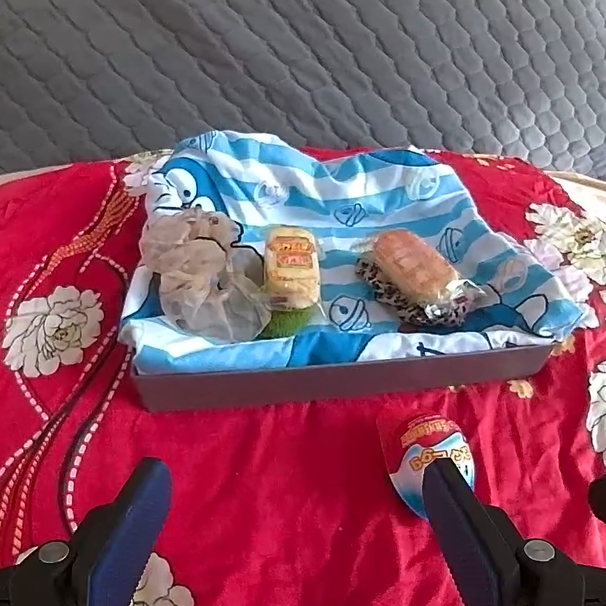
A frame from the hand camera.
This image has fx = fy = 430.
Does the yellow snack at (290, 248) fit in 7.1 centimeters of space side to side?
yes
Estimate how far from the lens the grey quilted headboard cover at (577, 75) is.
57.5 centimeters or so.
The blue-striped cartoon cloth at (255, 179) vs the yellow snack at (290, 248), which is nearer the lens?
The yellow snack is nearer.
